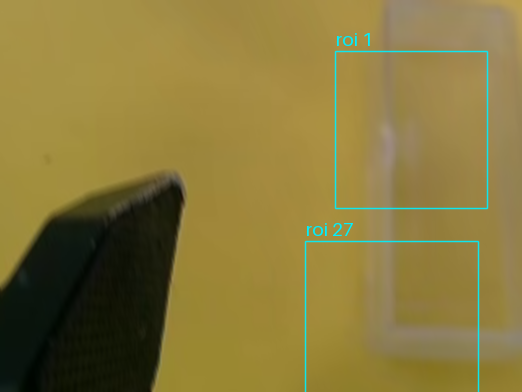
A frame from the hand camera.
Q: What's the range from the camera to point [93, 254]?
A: Point [93, 254] sits about 72 mm away.
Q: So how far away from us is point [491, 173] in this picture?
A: Roughly 160 mm from the viewpoint.
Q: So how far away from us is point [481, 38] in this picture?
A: It's 182 mm away.
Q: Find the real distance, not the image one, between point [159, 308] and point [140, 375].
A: My estimate is 12 mm.
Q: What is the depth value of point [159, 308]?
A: Maybe 95 mm.
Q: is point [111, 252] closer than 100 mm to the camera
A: Yep
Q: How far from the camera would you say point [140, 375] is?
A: It's about 86 mm away.
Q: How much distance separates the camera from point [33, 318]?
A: 65 mm.
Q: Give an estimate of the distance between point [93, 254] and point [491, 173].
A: My estimate is 118 mm.
